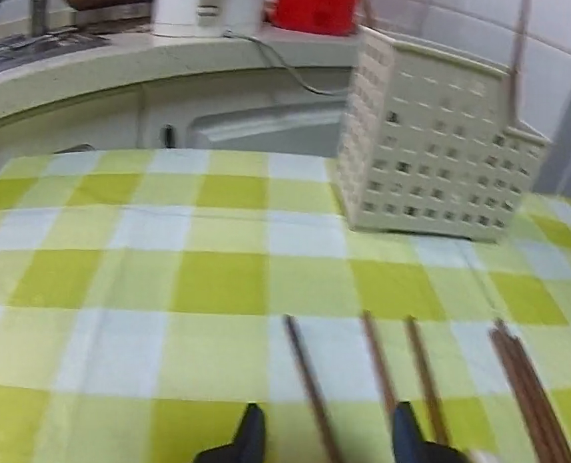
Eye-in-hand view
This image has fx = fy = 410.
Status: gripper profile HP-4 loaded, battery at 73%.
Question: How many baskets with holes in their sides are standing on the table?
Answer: Just one

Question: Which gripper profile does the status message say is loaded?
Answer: The loaded gripper profile is HP-4.

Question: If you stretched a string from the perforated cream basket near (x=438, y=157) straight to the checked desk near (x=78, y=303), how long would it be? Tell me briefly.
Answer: 253 millimeters or so.

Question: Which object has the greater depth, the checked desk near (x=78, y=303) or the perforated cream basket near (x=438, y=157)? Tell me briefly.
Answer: Probably the perforated cream basket.

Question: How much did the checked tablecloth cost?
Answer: Can't tell from the photo

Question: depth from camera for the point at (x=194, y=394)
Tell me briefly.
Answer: Roughly 179 millimeters.

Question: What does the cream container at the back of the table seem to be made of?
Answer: It seems to be made of plastic.

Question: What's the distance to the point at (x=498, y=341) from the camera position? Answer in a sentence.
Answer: The camera is 226 millimeters from the point at (x=498, y=341).

